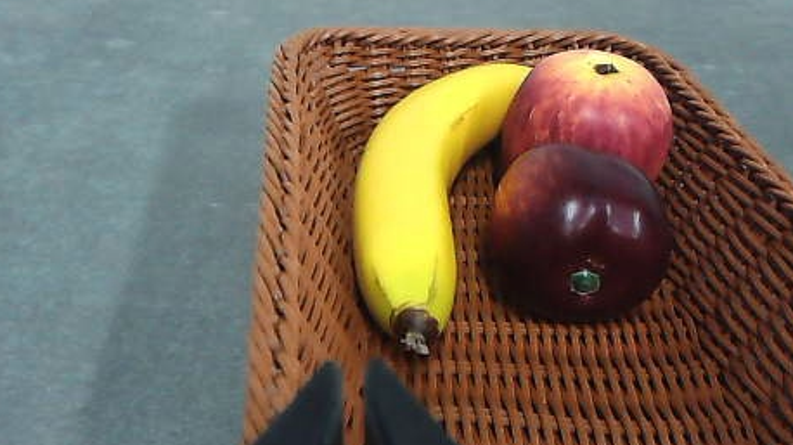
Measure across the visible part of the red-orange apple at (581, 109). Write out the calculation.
Real size: about 6.6 cm
Edges: (511, 102), (671, 119)
Size in the image = sqrt((671 - 511)^2 + (119 - 102)^2) = 161 px
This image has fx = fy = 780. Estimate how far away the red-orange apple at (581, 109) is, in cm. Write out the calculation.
Depth = focal length * real size / size in the image = 780 * 6.6 / 161 = 32.0 cm
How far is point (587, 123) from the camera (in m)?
0.316
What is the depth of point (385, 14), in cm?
60.3
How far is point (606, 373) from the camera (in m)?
0.281
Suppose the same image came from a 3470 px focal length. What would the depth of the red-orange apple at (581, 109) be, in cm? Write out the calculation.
Depth = focal length * real size / size in the image = 3470 * 6.6 / 161 = 142.2 cm
